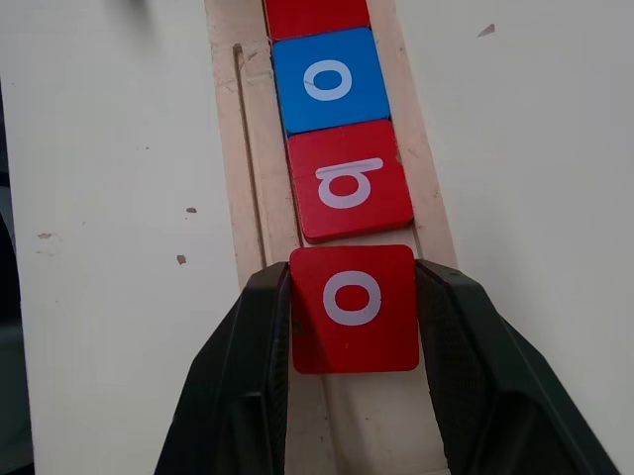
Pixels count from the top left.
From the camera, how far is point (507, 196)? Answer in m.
0.121 metres from the camera.

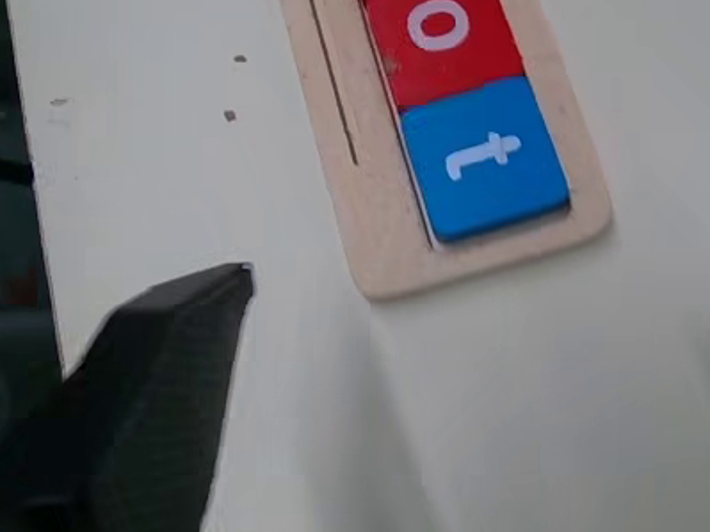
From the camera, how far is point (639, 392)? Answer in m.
0.154 metres from the camera.

